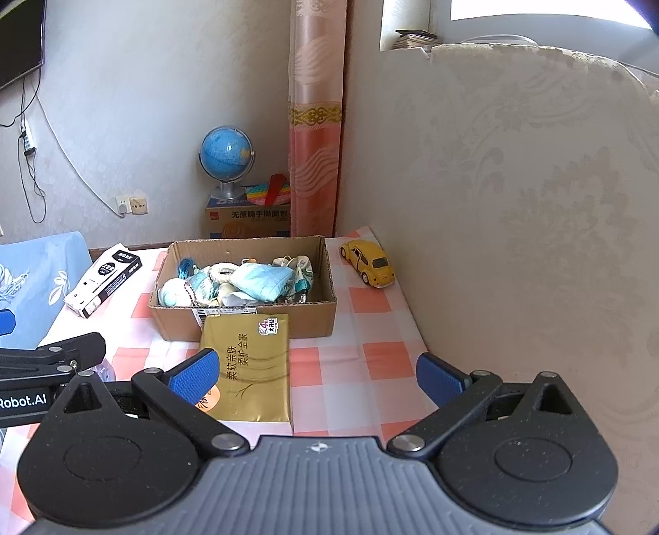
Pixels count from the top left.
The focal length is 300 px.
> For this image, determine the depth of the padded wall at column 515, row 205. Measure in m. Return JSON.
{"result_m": 0.212}
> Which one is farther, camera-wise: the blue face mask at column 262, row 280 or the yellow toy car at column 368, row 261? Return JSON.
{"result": "yellow toy car"}
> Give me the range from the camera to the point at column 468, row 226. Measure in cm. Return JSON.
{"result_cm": 28.5}
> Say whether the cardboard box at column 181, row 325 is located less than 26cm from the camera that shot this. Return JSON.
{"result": false}
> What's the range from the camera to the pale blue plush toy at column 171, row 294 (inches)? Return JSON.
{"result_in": 12.8}
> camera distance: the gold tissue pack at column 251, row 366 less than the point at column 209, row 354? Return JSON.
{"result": false}
